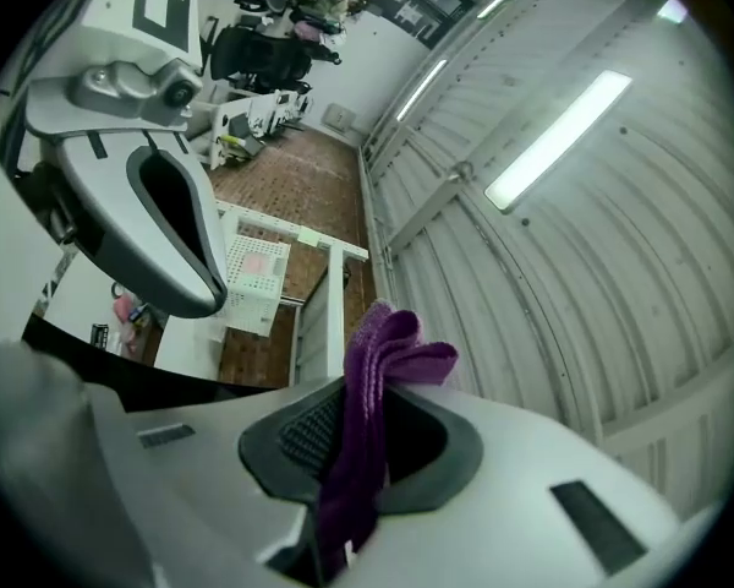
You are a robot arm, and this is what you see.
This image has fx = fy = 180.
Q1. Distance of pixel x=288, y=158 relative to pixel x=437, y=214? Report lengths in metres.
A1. about 2.14 m

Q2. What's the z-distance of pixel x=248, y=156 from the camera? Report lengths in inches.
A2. about 55 in

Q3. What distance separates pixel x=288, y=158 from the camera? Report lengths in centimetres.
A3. about 210 cm

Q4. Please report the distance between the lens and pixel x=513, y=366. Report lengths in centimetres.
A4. about 87 cm

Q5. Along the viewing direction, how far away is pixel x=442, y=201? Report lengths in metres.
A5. about 1.54 m

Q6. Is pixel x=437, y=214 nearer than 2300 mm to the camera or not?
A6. yes

